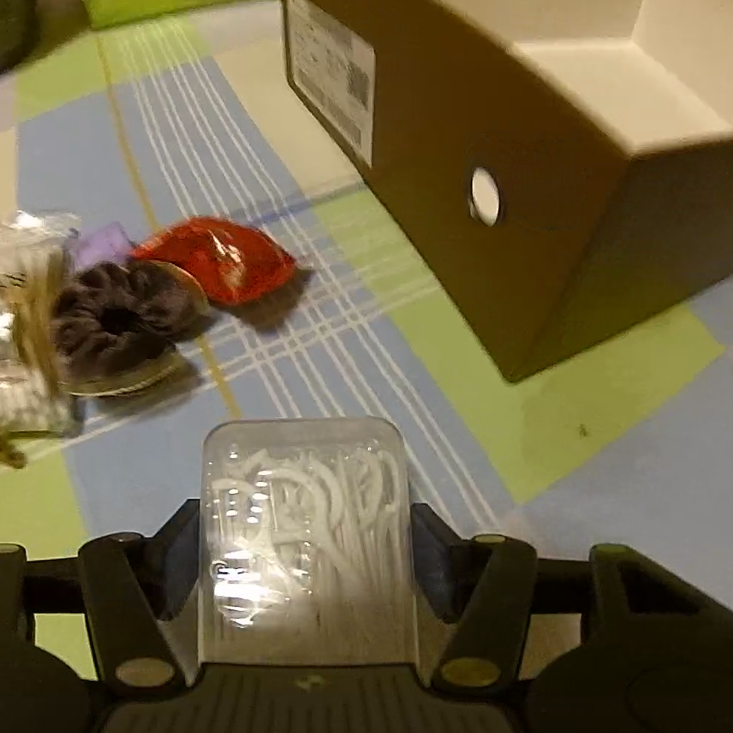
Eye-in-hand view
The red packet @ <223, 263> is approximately 3.0 centimetres in width.
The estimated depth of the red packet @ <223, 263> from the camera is 20.6 centimetres.
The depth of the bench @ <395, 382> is 20.9 centimetres.
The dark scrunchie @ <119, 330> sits 19.2 centimetres from the camera.
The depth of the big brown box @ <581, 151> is 12.2 centimetres.
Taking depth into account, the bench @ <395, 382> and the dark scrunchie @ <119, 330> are 10.4 centimetres apart.
